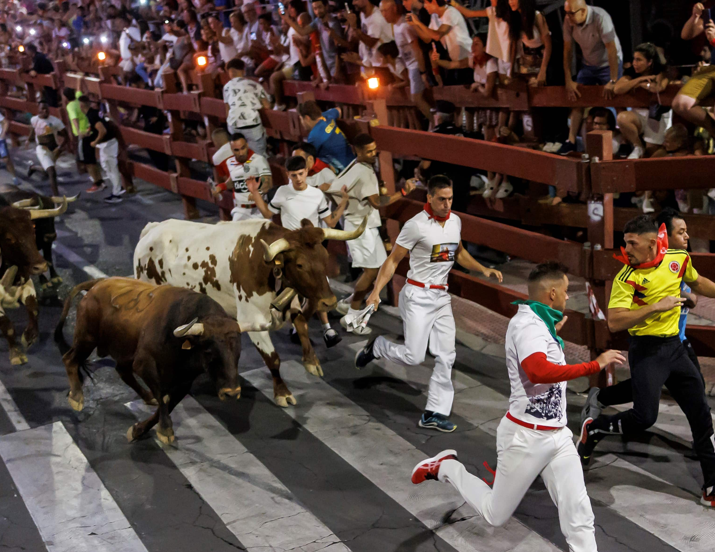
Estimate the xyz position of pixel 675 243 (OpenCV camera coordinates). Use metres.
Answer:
(2.34, -0.24, 6.49)

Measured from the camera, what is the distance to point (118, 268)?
12717 millimetres

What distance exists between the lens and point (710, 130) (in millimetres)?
8773

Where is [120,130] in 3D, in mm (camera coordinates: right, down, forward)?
(-4600, -2815, 16888)

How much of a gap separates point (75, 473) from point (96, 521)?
88 centimetres

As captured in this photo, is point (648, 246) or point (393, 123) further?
point (393, 123)

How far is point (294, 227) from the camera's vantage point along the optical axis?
30.2 ft

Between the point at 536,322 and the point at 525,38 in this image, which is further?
the point at 525,38

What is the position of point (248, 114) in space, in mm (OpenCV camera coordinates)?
(-1612, -2380, 12908)

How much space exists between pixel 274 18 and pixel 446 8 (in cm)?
622

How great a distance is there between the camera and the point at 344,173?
965 centimetres

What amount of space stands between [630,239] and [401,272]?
4.37 metres

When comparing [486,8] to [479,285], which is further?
[486,8]

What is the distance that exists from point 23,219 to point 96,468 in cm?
355

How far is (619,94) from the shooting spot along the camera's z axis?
30.3ft

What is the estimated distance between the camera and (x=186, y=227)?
925 centimetres

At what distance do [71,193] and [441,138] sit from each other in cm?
1093

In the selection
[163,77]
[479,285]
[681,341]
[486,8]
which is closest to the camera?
[681,341]

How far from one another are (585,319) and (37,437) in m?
5.12

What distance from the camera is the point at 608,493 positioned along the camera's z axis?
640 cm

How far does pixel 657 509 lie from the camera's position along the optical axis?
6155 millimetres

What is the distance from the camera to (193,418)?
26.9 feet

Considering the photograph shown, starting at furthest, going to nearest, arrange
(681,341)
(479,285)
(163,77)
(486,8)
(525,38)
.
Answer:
(163,77)
(486,8)
(525,38)
(479,285)
(681,341)
